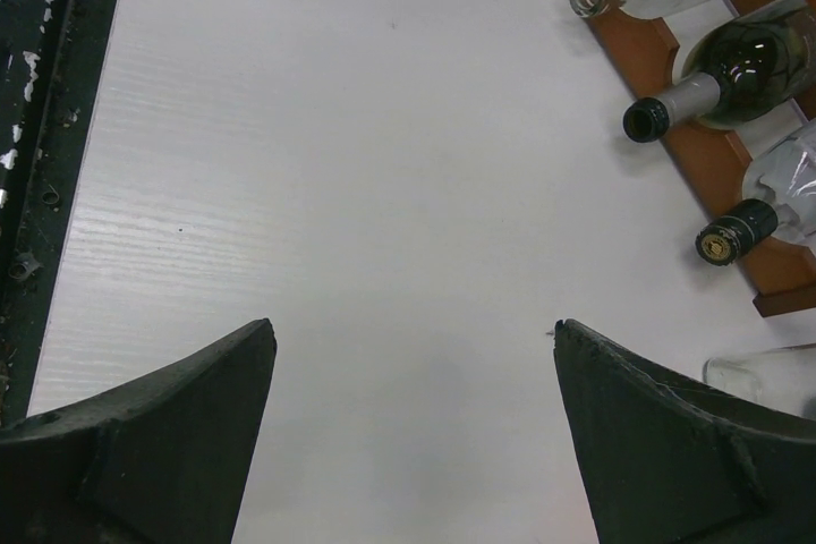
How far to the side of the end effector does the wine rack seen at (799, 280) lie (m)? right: 0.266
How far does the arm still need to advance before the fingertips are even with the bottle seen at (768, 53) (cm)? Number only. 24.7
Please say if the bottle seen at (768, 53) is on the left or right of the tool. right
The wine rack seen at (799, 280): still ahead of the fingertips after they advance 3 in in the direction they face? yes
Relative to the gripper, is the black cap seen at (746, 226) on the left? no
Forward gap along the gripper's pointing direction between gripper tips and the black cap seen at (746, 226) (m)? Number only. 0.137
